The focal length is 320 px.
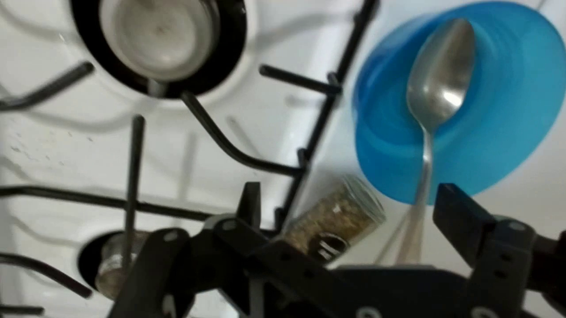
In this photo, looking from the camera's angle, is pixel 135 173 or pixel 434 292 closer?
pixel 434 292

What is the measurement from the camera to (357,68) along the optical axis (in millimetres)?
213

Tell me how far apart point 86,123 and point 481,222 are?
247 mm

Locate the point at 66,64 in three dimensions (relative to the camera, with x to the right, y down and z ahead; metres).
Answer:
(-0.140, -0.061, 0.207)

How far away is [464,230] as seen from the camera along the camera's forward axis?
0.436 ft

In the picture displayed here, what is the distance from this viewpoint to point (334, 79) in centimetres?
20.4

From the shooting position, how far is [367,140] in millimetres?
234

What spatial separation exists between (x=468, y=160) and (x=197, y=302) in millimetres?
300

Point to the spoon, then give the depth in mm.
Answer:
(442, 75), 199 mm

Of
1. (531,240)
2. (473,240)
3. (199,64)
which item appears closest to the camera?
(531,240)

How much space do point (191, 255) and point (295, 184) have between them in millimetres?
152

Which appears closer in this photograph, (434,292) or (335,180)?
(434,292)

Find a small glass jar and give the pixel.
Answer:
[338,217]

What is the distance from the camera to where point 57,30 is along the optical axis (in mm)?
196

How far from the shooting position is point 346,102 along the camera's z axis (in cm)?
22.3

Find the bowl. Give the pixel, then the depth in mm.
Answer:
[509,141], 219 mm

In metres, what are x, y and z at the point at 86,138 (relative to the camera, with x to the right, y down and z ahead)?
(-0.146, -0.016, 0.237)

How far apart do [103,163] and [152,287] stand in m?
0.198

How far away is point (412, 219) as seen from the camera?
0.892 feet

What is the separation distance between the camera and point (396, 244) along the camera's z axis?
305mm
